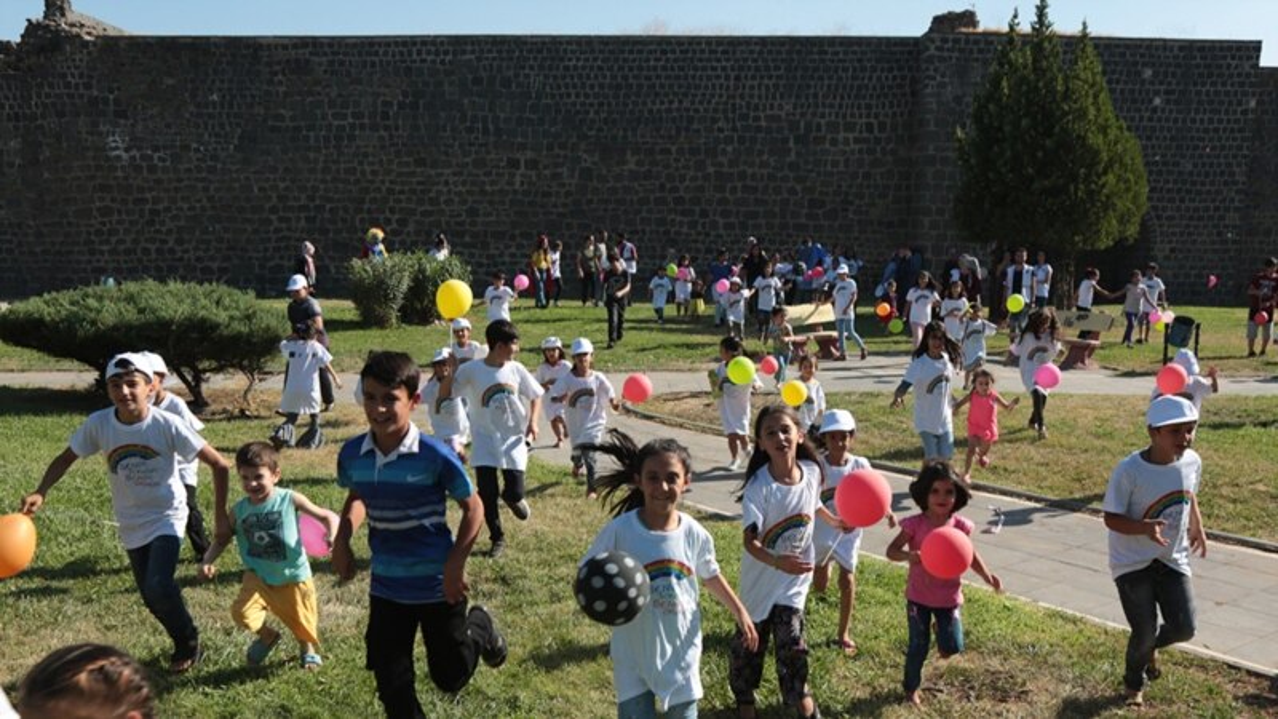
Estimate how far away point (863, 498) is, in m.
5.230
